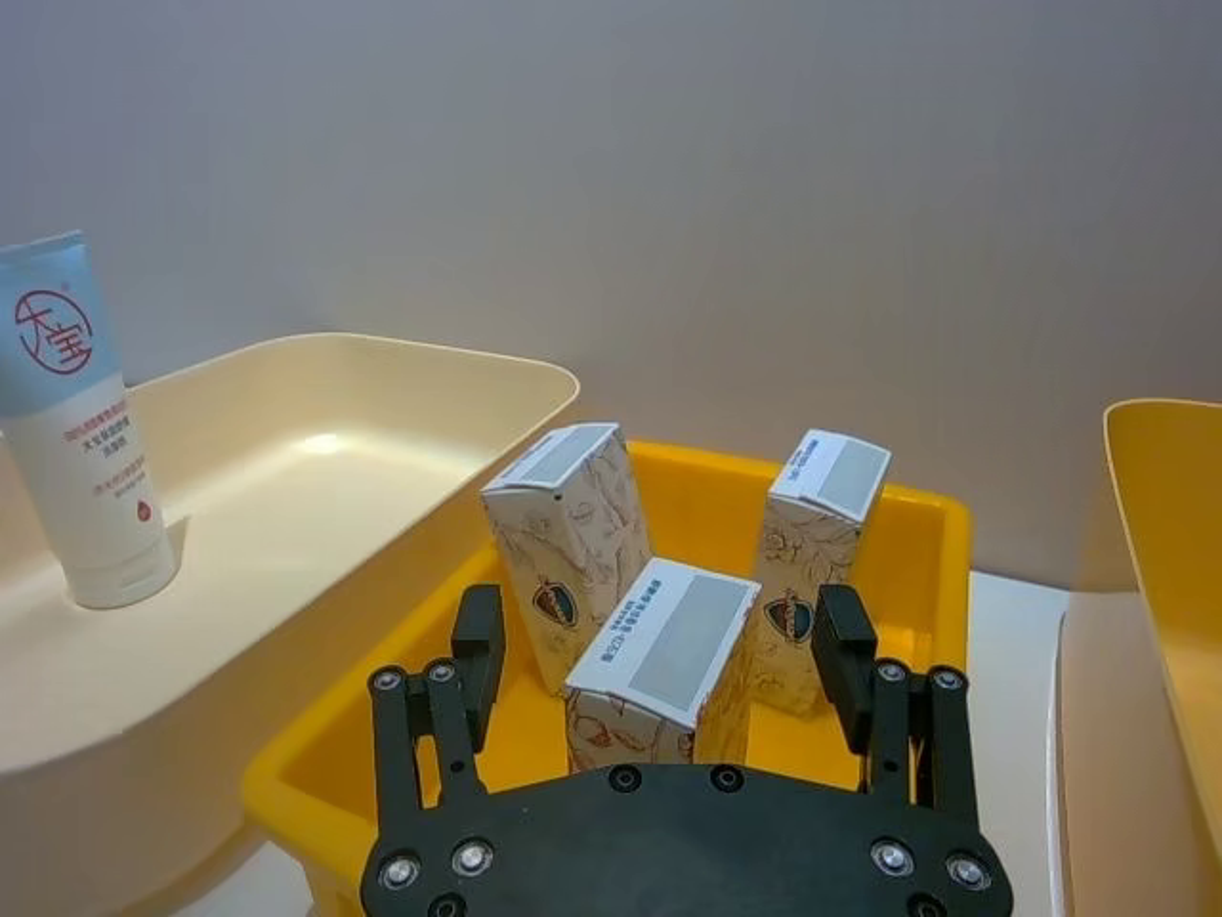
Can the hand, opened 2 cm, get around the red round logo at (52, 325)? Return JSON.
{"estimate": false}
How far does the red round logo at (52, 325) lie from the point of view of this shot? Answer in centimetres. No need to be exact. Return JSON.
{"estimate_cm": 33}
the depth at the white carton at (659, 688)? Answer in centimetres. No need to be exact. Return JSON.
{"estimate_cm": 18}
